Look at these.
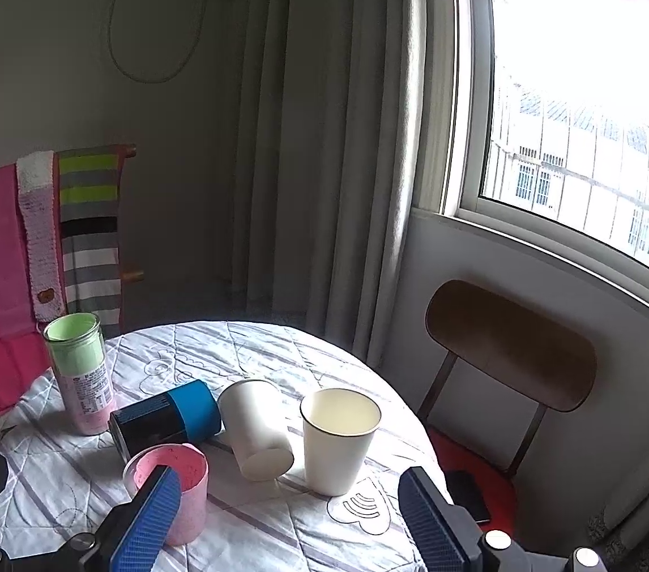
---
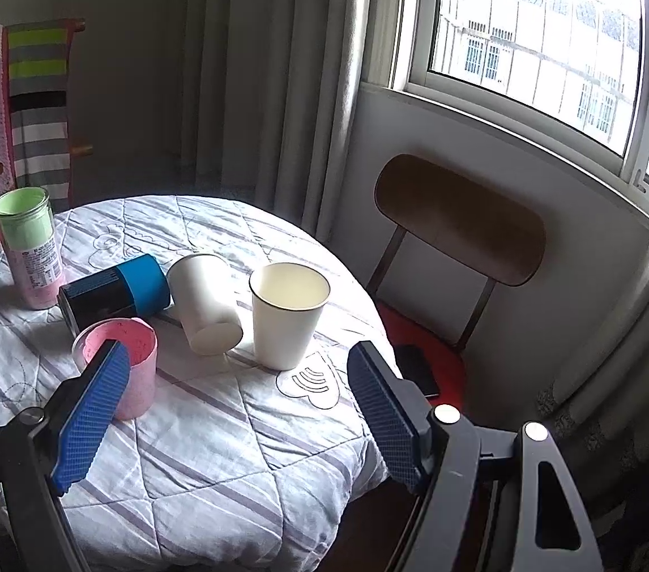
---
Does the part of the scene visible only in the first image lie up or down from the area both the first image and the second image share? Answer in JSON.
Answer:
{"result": "up"}
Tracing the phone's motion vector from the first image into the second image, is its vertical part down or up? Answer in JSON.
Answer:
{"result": "up"}
